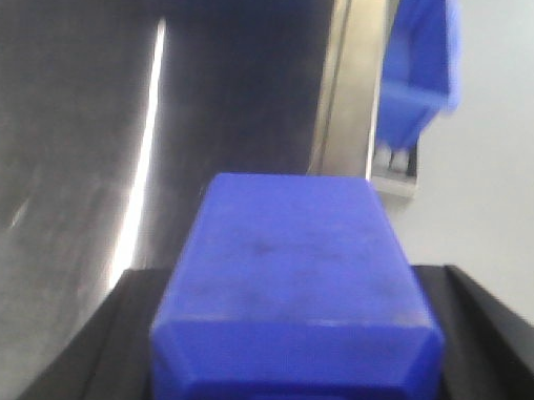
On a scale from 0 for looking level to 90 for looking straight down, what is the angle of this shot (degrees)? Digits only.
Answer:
63
